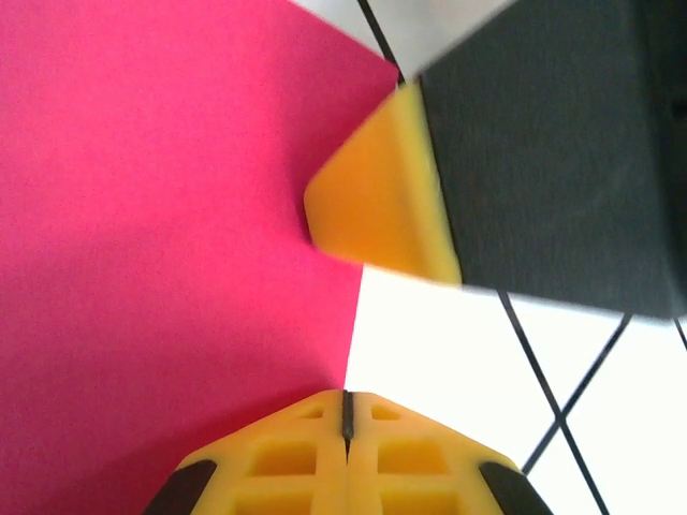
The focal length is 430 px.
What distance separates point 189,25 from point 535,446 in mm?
150

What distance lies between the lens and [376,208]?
78 mm

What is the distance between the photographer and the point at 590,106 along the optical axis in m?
0.06

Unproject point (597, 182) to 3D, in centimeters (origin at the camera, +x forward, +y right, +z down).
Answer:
(6.0, 3.7, -1.1)

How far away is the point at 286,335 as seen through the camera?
9.4 cm

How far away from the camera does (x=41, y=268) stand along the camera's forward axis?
0.07m

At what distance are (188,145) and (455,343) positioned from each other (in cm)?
8.6

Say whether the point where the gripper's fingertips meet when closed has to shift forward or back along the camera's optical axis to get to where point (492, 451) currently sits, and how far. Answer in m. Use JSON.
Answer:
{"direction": "back", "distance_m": 0.027}

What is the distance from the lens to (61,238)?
74 millimetres

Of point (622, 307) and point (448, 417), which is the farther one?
point (448, 417)

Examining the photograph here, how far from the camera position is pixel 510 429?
0.417ft

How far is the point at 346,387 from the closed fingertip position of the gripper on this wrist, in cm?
0.7

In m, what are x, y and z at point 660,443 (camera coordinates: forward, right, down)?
(0.173, 0.131, 0.076)

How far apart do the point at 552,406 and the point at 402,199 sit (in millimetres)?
107

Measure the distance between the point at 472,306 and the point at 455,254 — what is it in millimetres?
61

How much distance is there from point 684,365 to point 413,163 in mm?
204

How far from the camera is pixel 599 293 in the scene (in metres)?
0.06

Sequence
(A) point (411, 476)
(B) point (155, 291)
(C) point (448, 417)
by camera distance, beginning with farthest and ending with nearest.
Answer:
1. (C) point (448, 417)
2. (B) point (155, 291)
3. (A) point (411, 476)

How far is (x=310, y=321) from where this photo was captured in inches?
3.83

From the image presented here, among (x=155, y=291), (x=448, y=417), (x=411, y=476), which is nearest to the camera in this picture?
(x=411, y=476)

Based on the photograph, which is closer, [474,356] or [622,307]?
[622,307]

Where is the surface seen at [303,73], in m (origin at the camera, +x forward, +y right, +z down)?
(0.105, -0.010, -0.046)

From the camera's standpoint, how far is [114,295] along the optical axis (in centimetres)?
7.7

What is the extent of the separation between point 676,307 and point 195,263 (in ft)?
0.27

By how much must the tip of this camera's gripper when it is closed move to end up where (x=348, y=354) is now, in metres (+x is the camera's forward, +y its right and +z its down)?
(0.007, 0.000, -0.012)

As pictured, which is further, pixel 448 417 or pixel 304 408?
pixel 448 417

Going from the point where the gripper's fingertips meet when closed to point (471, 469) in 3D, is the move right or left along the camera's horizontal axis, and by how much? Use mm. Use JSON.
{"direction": "right", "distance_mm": 18}
